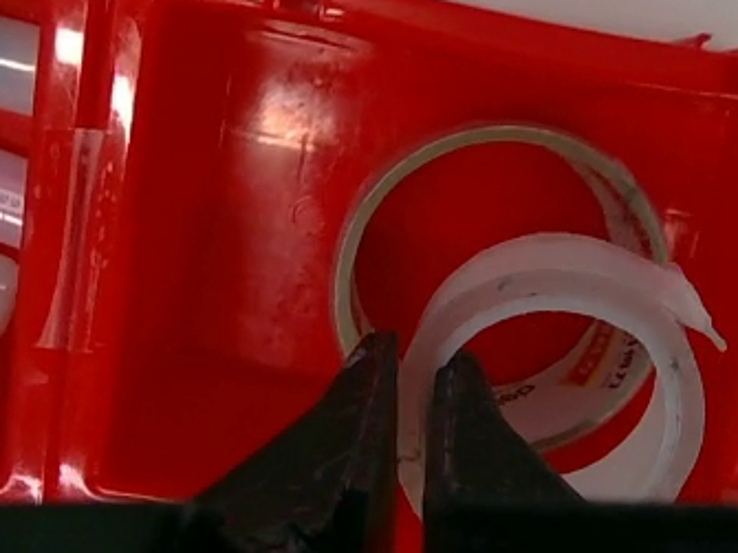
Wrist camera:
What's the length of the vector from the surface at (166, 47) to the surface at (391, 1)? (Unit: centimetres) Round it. About 5 centimetres.
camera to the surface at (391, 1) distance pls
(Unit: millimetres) Approximately 171 millimetres.
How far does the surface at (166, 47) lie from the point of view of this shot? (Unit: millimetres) Its depth is about 177 millimetres.
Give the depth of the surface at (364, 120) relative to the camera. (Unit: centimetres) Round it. It's about 24 centimetres away.
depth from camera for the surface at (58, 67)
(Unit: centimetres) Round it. About 17 centimetres from the camera.
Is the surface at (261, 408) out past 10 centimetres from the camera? yep
